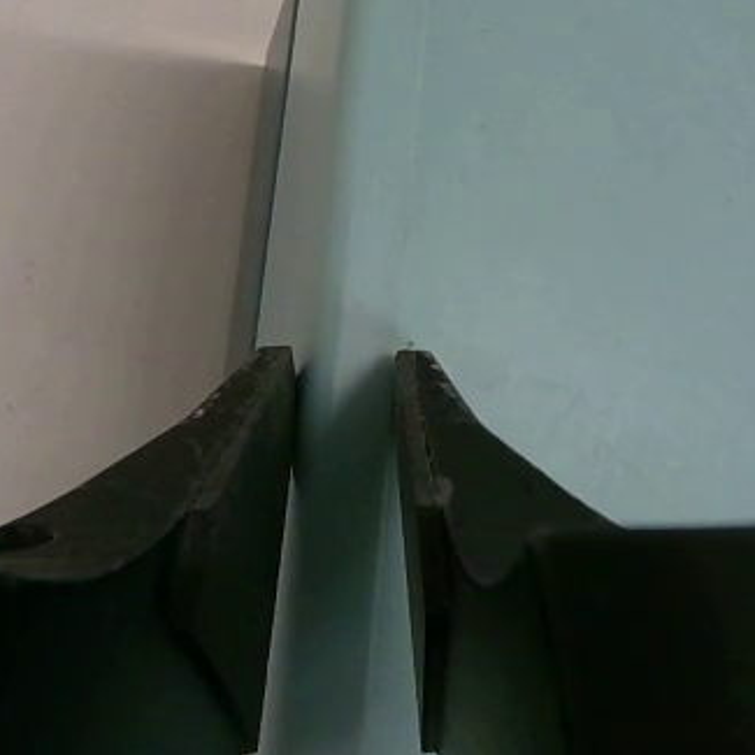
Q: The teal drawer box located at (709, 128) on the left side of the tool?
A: No
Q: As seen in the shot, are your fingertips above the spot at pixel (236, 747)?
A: Yes
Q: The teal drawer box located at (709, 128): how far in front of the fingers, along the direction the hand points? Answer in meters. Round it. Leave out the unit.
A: 0.05
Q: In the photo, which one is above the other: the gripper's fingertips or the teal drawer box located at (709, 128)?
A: The teal drawer box located at (709, 128)
